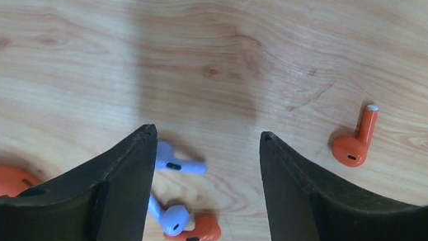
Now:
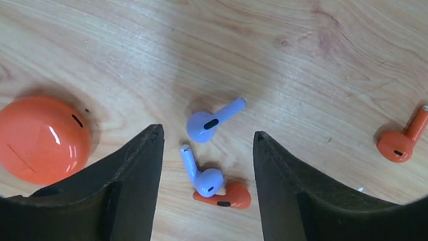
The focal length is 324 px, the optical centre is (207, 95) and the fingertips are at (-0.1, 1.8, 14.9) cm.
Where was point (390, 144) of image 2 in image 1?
[343, 150]
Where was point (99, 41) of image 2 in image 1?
[35, 103]
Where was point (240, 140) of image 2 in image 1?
[197, 173]
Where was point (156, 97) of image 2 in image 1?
[103, 146]
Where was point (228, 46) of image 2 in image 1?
[158, 85]
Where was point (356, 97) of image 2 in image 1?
[299, 110]
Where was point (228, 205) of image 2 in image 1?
[198, 240]
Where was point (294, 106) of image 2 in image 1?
[240, 129]
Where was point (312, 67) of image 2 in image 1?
[246, 89]
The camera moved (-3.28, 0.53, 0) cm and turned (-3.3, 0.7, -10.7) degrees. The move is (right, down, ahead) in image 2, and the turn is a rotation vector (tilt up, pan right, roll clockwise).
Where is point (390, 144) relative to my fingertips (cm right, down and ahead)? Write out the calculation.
Match in image 1: (343, 150)
Lens distortion: small
Without the rotation = (343, 150) rotated by (3.3, -0.7, 10.7) degrees = (326, 154)
Parallax in x = 326 - 390 = -64 px
Pixels from centre = 326 - 207 = 119 px
Depth = (focal length × move right - pixels from centre × move ahead) / parallax = (324 × (-3.28) - 119 × 0) / (-64) = (-1062.72 - 0) / (-64) = -1062.72 / (-64) = 16.6 cm
Right of the camera ≈ 9.5 cm
Down from the camera ≈ 2.6 cm
Offset = (right, down, depth) - fingertips = (9.5, 2.6, 16.6) - (-0.1, 1.8, 14.9) = (9.6, 0.8, 1.7) cm
Is that point where the fingertips would close? no
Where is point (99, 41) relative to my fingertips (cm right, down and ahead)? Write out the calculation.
Match in image 1: (35, 103)
Lens distortion: small
Without the rotation = (35, 103) rotated by (3.3, -0.7, 10.7) degrees = (33, 52)
Parallax in x = 33 - 99 = -66 px
Pixels from centre = 33 - 207 = -174 px
Depth = (focal length × move right - pixels from centre × move ahead) / parallax = (324 × (-3.28) - (-174) × 0) / (-66) = (-1062.72 - 0) / (-66) = -1062.72 / (-66) = 16.1 cm
Right of the camera = (x - centre x) × depth / focal length = (99 - 207) × 16.1 / 324 = -5.4 cm
Down from the camera = (y - centre y) × depth / focal length = (41 - 95) × 16.1 / 324 = -2.7 cm
Offset = (right, down, depth) - fingertips = (-5.4, -2.7, 16.1) - (-0.1, 1.8, 14.9) = (-5.3, -4.5, 1.2) cm
Is that point where the fingertips would close? no
